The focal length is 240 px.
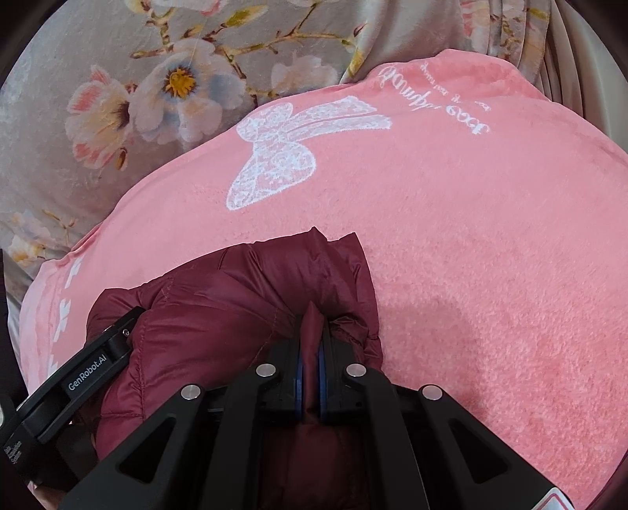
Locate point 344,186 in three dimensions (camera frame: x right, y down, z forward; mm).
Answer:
(24, -63, 192)

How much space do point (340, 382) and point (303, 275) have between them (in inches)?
2.40

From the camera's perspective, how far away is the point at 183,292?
0.408 feet

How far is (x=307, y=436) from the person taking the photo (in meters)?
0.07

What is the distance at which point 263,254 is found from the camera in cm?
13.2

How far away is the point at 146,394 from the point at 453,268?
178mm

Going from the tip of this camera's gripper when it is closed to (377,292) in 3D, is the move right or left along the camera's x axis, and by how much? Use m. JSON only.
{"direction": "right", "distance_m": 0.033}

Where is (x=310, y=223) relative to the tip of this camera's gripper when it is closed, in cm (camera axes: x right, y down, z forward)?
(-0.5, -6.6, 5.1)

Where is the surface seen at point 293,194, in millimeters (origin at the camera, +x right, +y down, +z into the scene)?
(-20, -61, 211)

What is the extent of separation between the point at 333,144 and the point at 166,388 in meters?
0.26

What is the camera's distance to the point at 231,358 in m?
0.10

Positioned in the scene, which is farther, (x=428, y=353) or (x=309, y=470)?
(x=428, y=353)

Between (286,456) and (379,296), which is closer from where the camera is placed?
(286,456)

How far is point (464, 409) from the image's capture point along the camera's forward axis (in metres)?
0.06

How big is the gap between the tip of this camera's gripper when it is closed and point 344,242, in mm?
51

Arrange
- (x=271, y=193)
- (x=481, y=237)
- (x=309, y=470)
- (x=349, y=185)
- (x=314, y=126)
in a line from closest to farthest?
(x=309, y=470), (x=481, y=237), (x=349, y=185), (x=271, y=193), (x=314, y=126)

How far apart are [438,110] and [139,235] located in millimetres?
448

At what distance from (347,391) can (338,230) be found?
11.5 cm

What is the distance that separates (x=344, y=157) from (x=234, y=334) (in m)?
0.18

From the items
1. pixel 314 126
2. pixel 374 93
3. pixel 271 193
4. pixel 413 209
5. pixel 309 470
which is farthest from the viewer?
pixel 374 93

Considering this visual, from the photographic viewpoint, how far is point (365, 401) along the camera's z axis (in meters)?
0.06

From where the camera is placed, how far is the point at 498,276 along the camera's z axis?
0.349 feet

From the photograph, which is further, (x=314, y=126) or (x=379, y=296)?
(x=314, y=126)

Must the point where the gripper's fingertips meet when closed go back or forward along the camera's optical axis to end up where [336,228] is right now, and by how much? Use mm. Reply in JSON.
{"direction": "forward", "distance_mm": 39}

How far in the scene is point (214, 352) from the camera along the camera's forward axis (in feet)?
0.33

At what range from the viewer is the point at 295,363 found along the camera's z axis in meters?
0.08

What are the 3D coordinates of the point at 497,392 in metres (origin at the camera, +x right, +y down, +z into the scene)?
(0.082, 0.058, 0.074)
